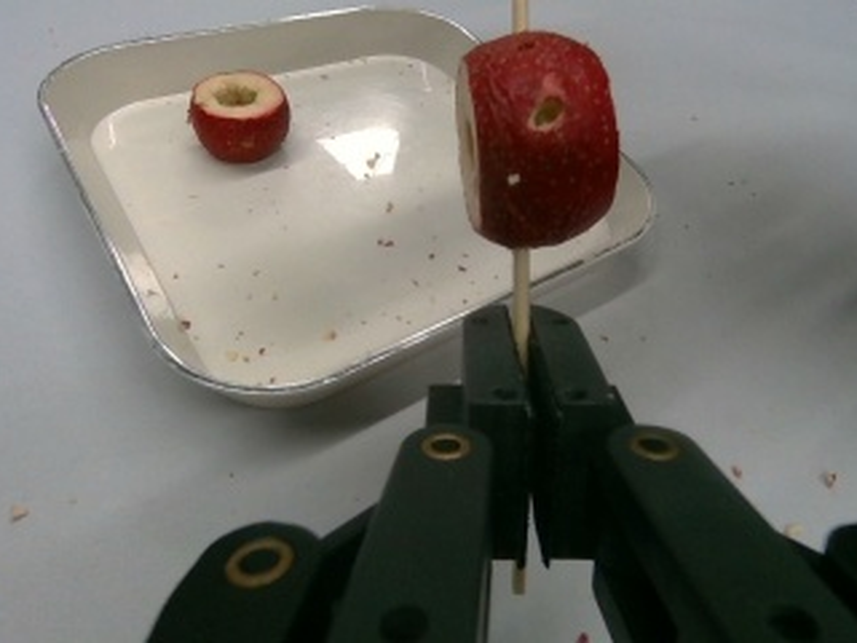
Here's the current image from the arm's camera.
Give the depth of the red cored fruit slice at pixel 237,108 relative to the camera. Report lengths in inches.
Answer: 6.8
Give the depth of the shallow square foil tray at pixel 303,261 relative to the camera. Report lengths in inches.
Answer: 6.4
